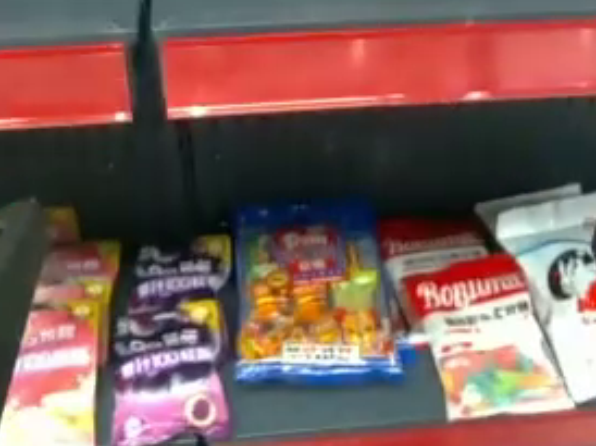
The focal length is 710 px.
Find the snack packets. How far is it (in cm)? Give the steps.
Pixel: (316, 299)
Edge pixels: (239, 293), (381, 289)
Size in the image = √((381 − 239)² + (293 − 289)²) = 142 px
True size ≈ 14.5 cm
Distance from the camera = focal length × true size / size in the image = 710 × 14.5 / 142 = 72.5 cm
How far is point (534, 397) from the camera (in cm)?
67.1
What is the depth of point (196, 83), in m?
0.367
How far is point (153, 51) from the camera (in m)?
0.375
